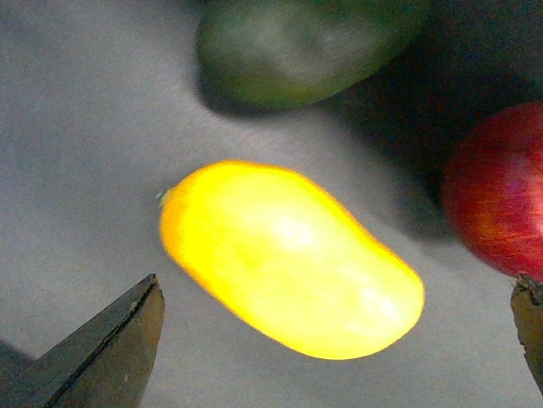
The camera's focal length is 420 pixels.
What's the distance to the spot at pixel (102, 222) from the camera position? Answer: approximately 20.4 cm
Find the dull green fruit and give the pixel. Answer: (310, 27)
